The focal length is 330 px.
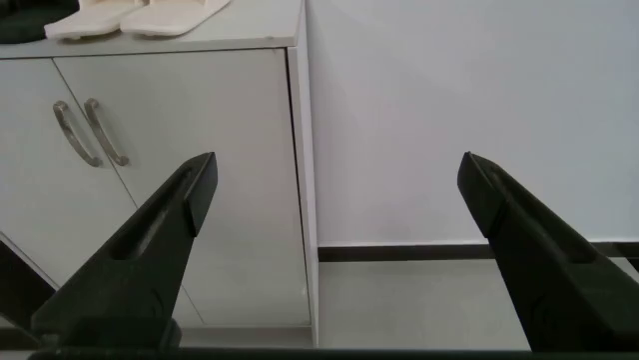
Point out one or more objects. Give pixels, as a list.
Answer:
- handles [103,136]

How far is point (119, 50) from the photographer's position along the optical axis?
0.309 metres
